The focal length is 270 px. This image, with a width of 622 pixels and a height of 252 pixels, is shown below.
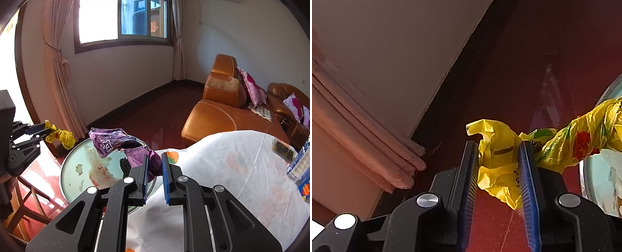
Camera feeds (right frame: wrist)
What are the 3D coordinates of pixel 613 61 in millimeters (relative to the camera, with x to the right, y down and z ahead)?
(630, -267, 1026)

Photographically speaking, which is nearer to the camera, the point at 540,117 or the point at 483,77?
the point at 540,117

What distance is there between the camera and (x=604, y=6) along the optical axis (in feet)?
4.190

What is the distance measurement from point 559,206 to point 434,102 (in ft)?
3.993

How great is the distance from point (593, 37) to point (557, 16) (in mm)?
350

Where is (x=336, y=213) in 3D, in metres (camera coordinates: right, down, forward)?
(-0.457, 0.317, 0.836)

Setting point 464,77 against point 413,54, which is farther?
point 464,77

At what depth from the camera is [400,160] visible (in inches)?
36.40

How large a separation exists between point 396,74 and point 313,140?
1.526 ft

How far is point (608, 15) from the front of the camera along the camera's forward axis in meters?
1.217

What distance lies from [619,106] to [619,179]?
123 millimetres

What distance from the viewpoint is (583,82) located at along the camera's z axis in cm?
104.6

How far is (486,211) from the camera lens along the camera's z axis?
897 millimetres

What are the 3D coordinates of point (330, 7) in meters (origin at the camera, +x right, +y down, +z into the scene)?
(-0.504, -0.399, 0.824)

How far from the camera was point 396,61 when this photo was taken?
1097 mm

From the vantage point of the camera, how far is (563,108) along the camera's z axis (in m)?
1.022

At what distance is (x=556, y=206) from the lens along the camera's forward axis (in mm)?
78

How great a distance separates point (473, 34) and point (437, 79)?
42.1cm

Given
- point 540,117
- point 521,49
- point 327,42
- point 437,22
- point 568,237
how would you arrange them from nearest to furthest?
point 568,237
point 327,42
point 540,117
point 437,22
point 521,49

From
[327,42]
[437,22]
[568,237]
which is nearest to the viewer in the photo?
[568,237]

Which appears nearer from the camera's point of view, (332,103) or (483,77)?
(332,103)

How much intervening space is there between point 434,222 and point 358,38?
3.320 feet

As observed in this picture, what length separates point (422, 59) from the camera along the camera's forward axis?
1.224 meters
